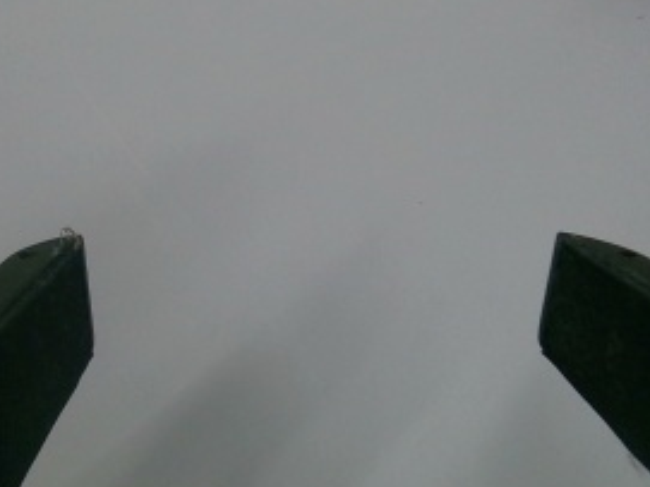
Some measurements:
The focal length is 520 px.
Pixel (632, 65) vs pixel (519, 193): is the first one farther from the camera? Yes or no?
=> yes
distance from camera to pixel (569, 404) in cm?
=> approx. 15.9 centimeters
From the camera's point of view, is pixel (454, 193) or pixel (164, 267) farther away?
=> pixel (454, 193)
